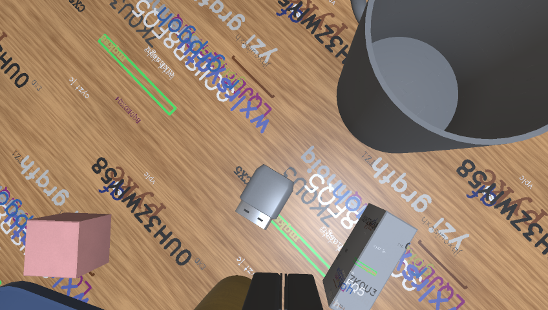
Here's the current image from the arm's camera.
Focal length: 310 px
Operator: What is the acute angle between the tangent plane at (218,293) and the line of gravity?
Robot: Approximately 2°
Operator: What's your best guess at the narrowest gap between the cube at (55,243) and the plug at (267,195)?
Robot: Approximately 101 mm
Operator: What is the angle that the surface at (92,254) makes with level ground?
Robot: Approximately 90°
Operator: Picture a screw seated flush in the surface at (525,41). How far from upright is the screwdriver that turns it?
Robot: Approximately 89°
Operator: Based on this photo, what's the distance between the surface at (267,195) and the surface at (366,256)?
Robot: Approximately 80 mm
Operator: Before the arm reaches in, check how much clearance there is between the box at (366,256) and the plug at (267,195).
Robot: Approximately 53 mm
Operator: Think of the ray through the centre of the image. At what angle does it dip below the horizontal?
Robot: Approximately 85°
